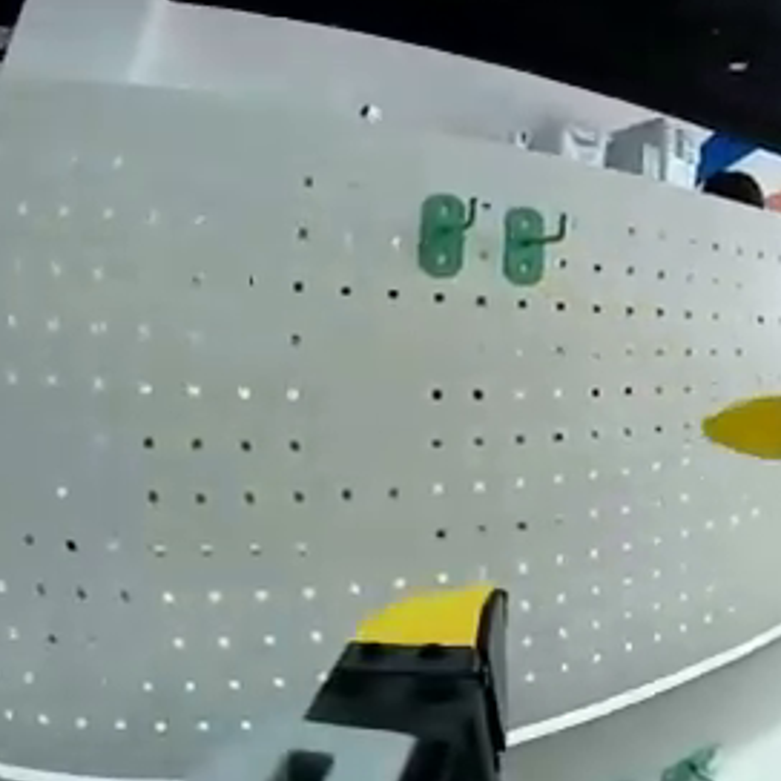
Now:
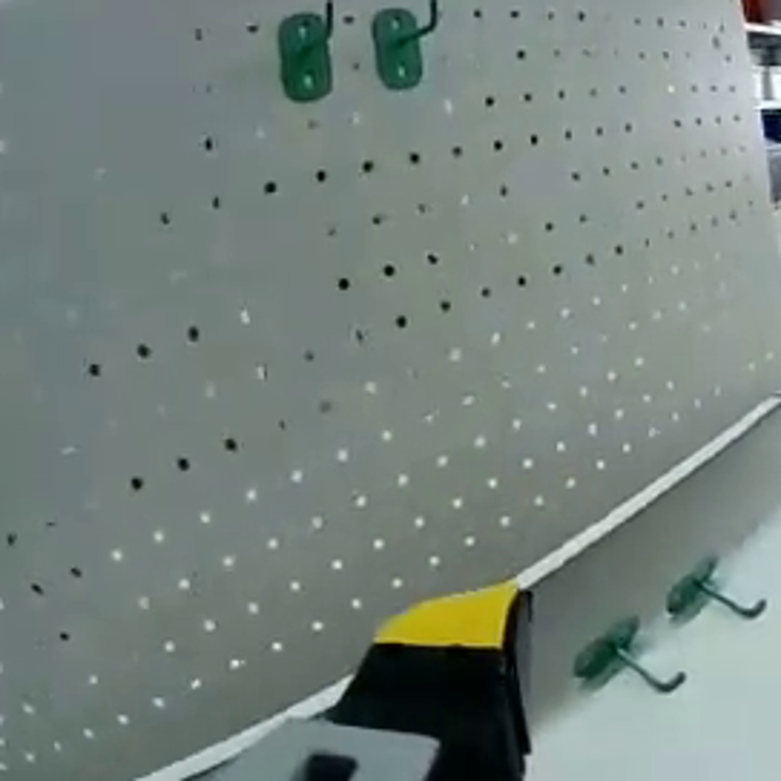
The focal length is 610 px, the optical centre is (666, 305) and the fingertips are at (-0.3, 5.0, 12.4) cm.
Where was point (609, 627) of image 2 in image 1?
out of view
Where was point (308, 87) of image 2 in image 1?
[441, 264]
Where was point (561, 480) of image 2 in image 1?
[588, 655]
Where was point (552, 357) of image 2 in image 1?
[605, 545]
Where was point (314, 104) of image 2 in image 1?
[443, 280]
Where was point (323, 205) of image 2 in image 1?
[430, 366]
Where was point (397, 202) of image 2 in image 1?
[497, 382]
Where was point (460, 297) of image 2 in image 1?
[534, 477]
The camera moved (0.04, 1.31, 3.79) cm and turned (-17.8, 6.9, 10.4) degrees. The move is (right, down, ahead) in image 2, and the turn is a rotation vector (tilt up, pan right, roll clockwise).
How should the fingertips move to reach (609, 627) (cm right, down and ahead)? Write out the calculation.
In image 1: out of view, so can't triangulate
Depth by eye ≈ 29.4 cm
Right of the camera ≈ -3.1 cm
Down from the camera ≈ 17.3 cm
From the fingertips = (right, down, depth) - fingertips = (-3.1, 17.3, 29.4) - (-0.3, 5.0, 12.4) = (-2.8, 12.3, 17.0) cm
Would the fingertips close on that exact spot? no
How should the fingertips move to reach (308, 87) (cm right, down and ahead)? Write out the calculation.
In image 1: (441, 264)
Lens distortion: too large to triangulate
Depth by eye ≈ 23.2 cm
Right of the camera ≈ -16.4 cm
Down from the camera ≈ -10.0 cm
From the fingertips = (right, down, depth) - fingertips = (-16.4, -10.0, 23.2) - (-0.3, 5.0, 12.4) = (-16.1, -15.0, 10.8) cm
Would the fingertips close on that exact spot? no
